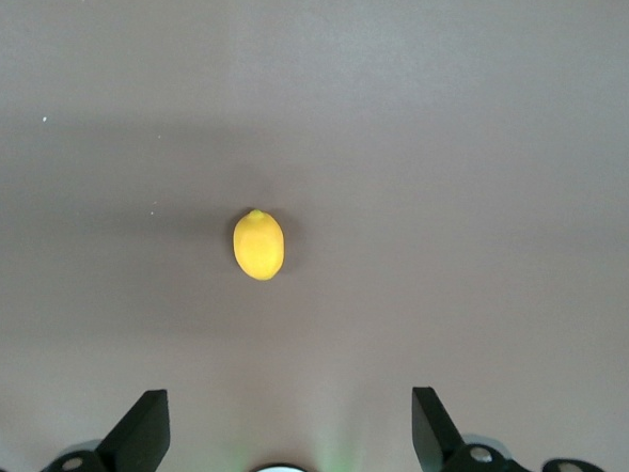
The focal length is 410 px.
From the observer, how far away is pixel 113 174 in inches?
20.04

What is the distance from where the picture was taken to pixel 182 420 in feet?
2.107

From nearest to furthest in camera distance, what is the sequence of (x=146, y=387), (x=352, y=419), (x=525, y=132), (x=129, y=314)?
(x=525, y=132)
(x=129, y=314)
(x=146, y=387)
(x=352, y=419)

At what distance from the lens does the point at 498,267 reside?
0.578 m

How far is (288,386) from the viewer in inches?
24.80

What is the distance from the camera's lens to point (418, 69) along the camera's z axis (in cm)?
48.5

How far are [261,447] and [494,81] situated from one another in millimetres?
639

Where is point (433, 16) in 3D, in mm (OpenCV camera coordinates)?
(134, -247, 467)

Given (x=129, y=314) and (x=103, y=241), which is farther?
(x=129, y=314)

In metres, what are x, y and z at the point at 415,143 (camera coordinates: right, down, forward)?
(0.126, -0.115, 0.514)

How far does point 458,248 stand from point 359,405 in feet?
0.967

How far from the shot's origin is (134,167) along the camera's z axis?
1.664ft

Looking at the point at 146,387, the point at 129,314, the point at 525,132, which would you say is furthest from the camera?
the point at 146,387

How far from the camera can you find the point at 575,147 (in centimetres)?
52.5

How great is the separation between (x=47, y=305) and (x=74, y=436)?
23.5 cm

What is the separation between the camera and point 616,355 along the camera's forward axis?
640 millimetres

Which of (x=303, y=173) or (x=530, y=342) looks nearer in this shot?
(x=303, y=173)

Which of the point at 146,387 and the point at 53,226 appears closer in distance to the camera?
the point at 53,226

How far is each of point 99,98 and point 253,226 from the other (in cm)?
23.0

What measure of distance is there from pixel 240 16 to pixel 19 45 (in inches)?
9.63

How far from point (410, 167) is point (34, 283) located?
52.1cm

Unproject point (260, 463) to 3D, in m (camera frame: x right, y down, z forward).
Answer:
(-0.091, 0.383, 0.682)

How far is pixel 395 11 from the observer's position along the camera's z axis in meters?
0.463
